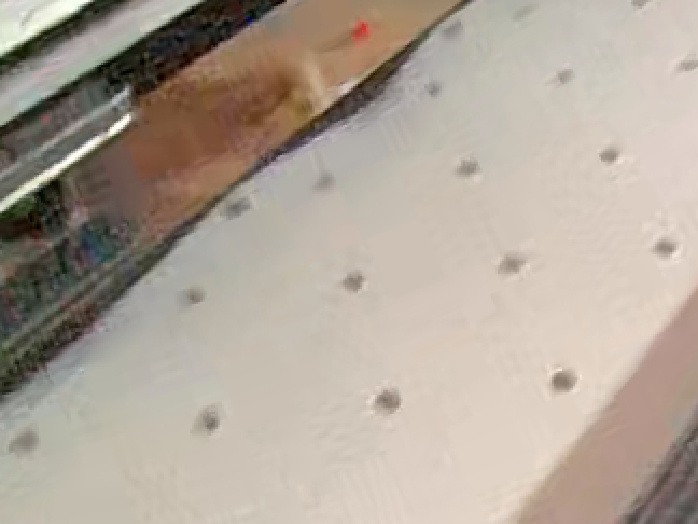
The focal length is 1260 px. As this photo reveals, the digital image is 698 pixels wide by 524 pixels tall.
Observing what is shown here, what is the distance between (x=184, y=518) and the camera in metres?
0.455

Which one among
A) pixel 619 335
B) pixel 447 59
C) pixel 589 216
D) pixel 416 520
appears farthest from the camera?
pixel 447 59

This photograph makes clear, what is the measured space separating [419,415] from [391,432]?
0.014 metres

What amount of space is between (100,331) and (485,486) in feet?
0.547

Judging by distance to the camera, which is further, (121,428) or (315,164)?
(315,164)

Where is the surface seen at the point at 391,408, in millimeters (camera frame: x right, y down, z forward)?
(16, 57, 501)

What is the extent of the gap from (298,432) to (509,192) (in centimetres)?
17.7

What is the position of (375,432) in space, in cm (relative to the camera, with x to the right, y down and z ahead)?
(1.0, 6.5, 49.4)

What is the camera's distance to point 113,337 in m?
0.514

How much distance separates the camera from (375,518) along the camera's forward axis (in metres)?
0.462

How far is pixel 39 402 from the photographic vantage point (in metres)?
0.487

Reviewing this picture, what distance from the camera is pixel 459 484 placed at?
0.474 meters

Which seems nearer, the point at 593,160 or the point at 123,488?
the point at 123,488

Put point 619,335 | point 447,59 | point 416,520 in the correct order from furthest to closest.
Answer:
point 447,59 → point 619,335 → point 416,520

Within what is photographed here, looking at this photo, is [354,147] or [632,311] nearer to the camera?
[632,311]

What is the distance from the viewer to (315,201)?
59.3 cm

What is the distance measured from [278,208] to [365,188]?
0.044 metres

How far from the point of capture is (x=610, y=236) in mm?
581

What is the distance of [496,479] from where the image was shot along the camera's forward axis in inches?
18.65

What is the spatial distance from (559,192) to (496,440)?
0.531ft

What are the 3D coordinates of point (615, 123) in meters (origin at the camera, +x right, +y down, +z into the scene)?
(0.134, -0.071, 0.648)

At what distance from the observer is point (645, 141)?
0.636 metres

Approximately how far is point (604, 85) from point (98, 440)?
1.134ft
